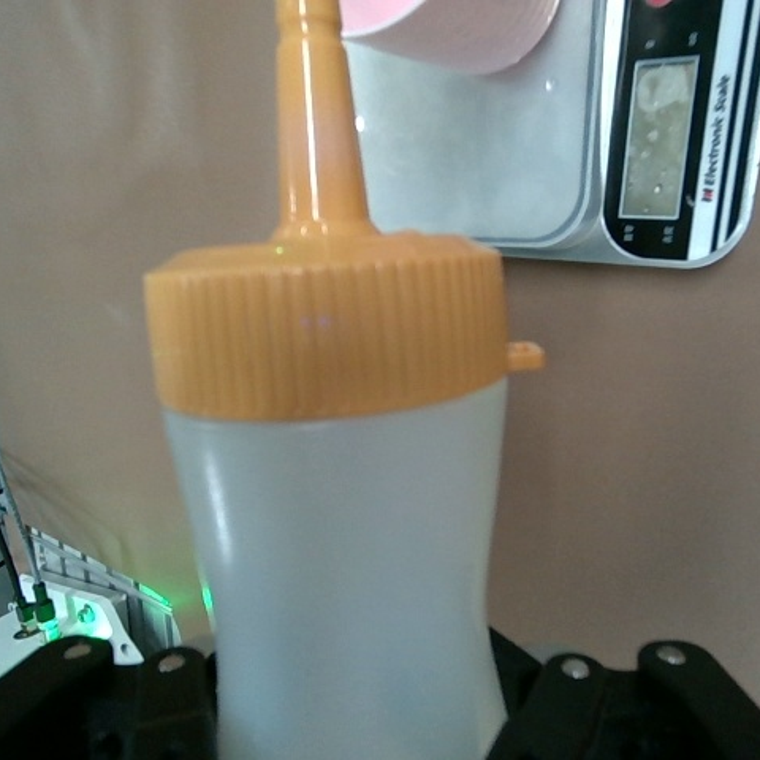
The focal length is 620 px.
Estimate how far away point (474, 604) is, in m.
0.11
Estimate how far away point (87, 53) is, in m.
0.40
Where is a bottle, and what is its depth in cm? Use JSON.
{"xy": [333, 357], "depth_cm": 7.0}
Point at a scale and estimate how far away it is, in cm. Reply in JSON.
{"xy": [610, 149], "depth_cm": 22.9}
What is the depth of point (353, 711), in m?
0.08
